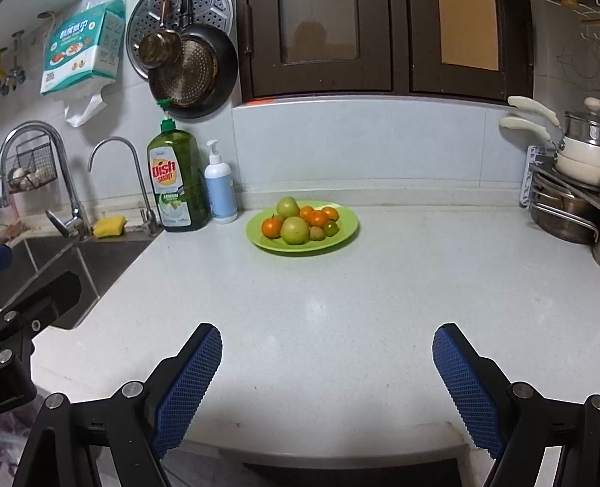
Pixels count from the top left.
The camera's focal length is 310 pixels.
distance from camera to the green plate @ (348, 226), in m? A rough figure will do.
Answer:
0.58 m
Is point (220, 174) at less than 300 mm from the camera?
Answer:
no
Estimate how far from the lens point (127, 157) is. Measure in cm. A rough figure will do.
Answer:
72 cm
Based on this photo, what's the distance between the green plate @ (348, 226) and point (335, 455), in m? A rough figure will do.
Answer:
0.43 m
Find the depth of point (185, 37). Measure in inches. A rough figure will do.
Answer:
20 in
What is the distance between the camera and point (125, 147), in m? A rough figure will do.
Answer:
0.71 m
